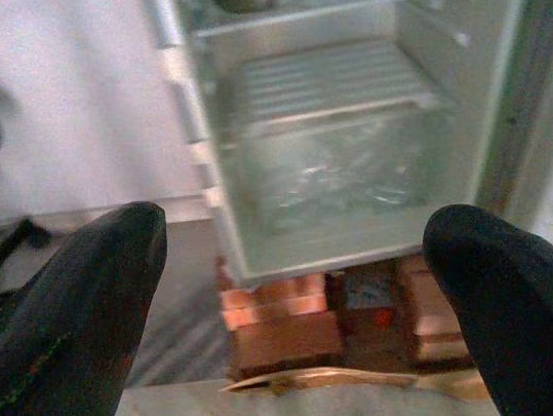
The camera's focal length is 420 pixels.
Prompt: Distance of pixel <351, 364> from camera < 10 inches? Return a boolean.
Response: false

Prompt: Tell me the distance from the viewpoint to pixel <499, 152>. Round it. Write numbers in words.
Response: twenty-two inches

Prompt: what is distance between pixel <351, 364> and pixel <287, 233>
Round it. Write numbers in words.
Response: eleven inches

Prompt: Along the viewing direction, how far away is pixel <88, 227>? Round it. Write numbers in words.
Response: three inches

Prompt: I need to know which of pixel <545, 257> and pixel <287, 233> is farther from the camera.
Response: pixel <287, 233>

Prompt: From this vantage point, how far off is pixel <513, 243>? Round it. Write numbers in words.
Response: three inches

